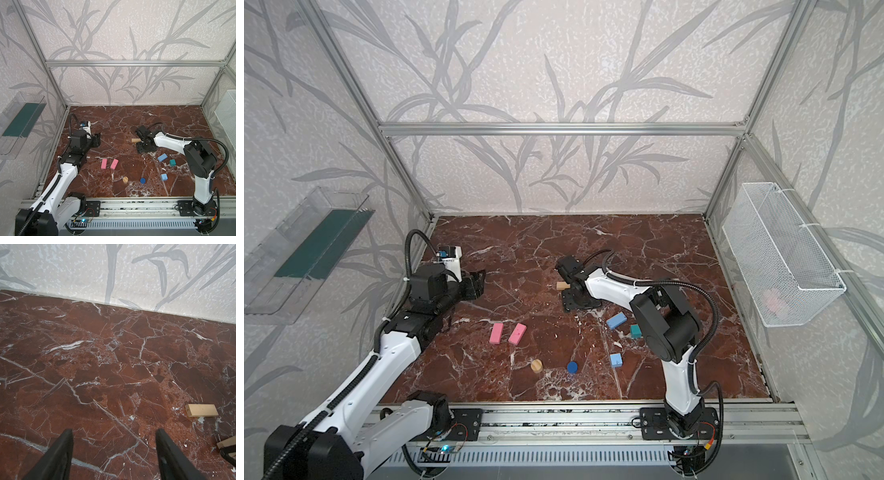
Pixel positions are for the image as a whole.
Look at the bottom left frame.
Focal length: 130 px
> Is the separation between the tan bar at (202, 410) and the tool tip below 0.7 m?
Yes.
